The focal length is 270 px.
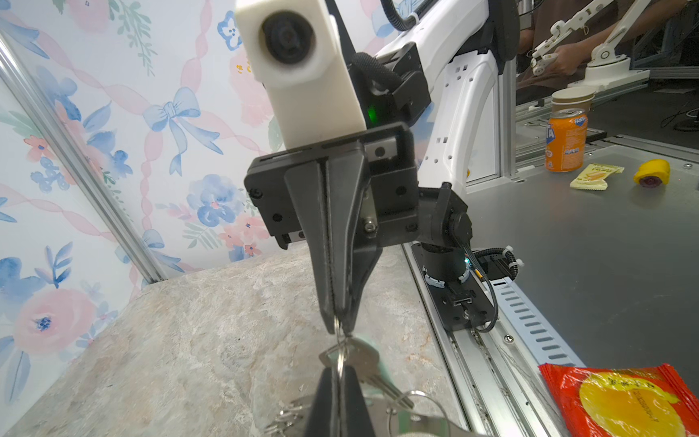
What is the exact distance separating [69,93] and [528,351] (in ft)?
3.12

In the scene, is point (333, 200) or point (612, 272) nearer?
point (333, 200)

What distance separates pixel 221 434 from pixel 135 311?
0.46 metres

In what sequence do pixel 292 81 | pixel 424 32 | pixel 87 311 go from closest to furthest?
1. pixel 292 81
2. pixel 424 32
3. pixel 87 311

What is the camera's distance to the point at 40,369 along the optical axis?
0.49m

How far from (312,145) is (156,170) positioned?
677 millimetres

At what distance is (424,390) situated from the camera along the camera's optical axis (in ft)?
1.00

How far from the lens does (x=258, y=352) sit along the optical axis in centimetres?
40.9

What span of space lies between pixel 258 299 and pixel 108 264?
1.506 feet

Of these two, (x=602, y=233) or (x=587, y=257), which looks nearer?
(x=587, y=257)

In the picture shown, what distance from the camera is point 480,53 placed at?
15.27 inches

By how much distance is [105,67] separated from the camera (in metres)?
0.56

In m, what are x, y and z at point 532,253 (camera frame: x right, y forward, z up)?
(0.280, 0.430, -0.052)

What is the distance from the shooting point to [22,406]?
45.1 cm

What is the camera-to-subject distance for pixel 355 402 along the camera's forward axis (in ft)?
0.24

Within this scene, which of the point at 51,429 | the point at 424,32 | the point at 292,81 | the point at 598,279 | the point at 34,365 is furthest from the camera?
the point at 34,365

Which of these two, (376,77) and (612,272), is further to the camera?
(612,272)

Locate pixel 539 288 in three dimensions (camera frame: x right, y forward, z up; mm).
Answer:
(254, 374, -89)

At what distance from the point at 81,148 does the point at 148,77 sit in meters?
0.25

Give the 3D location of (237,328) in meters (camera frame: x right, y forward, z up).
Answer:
(-0.201, 0.470, -0.184)

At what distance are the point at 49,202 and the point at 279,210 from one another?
2.432ft

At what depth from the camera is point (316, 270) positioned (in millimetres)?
111

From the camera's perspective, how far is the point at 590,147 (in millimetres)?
663
